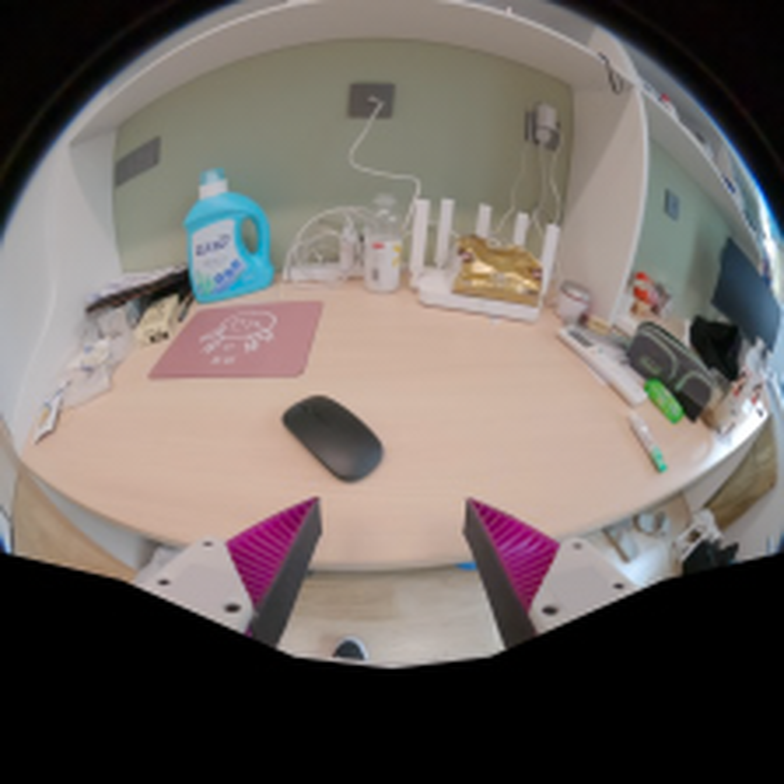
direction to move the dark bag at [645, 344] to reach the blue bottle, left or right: left
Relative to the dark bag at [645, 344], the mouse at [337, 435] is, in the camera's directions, 48.4cm left, 12.0cm down and 10.3cm back.
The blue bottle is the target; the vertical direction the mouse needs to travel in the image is up.
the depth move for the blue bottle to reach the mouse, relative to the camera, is closer
